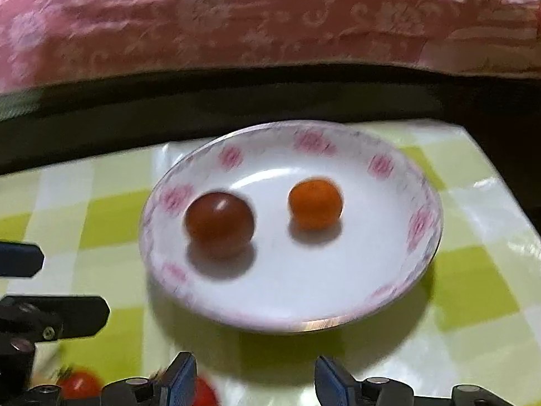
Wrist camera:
| the small brown round fruit at (x=220, y=223) camera depth | 0.23 m |
| the small brown round fruit at (x=220, y=223) width across | 0.04 m |
| straight-line distance the small brown round fruit at (x=220, y=223) to the plate at (x=294, y=281) | 0.05 m |
| distance camera to the plate | 0.24 m |
